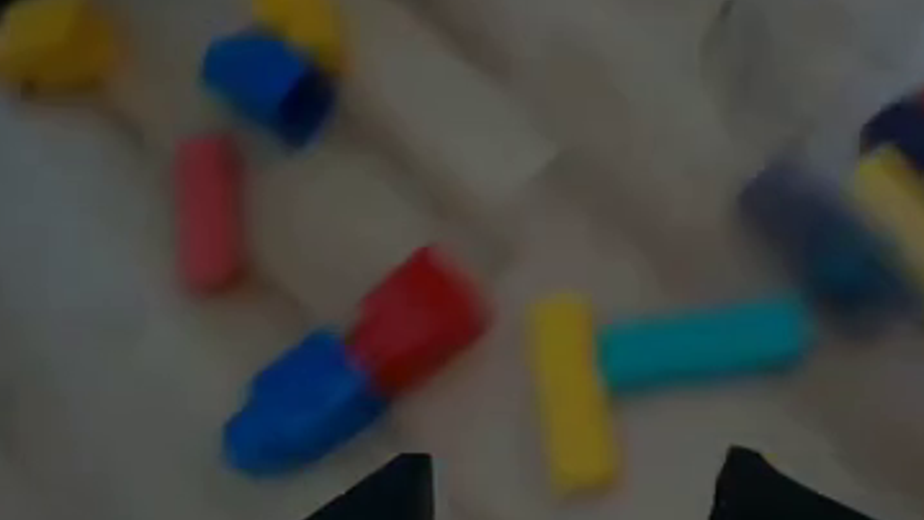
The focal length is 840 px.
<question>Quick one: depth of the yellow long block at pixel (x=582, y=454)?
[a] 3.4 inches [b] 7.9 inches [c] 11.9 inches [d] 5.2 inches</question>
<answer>[c] 11.9 inches</answer>
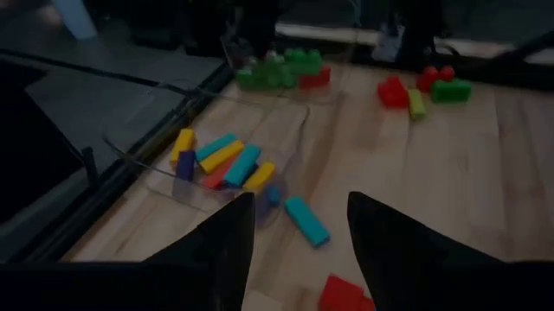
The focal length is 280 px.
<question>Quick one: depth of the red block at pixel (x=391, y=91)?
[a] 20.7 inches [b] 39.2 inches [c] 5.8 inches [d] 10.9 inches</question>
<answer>[a] 20.7 inches</answer>
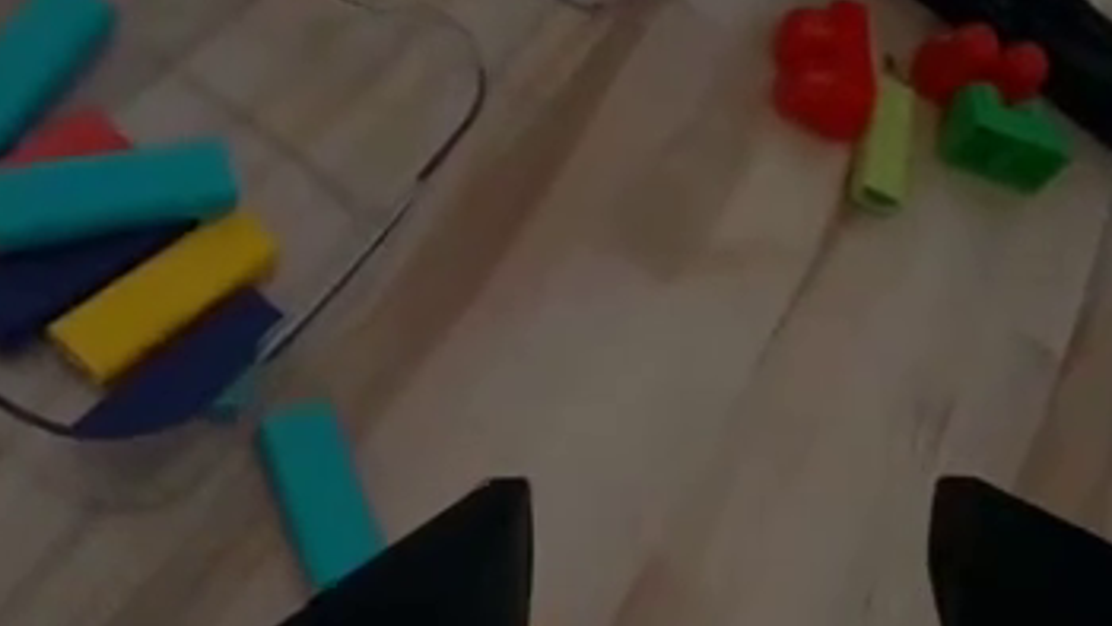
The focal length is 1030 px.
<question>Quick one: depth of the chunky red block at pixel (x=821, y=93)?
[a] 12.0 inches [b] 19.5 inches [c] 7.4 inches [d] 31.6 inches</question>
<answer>[b] 19.5 inches</answer>
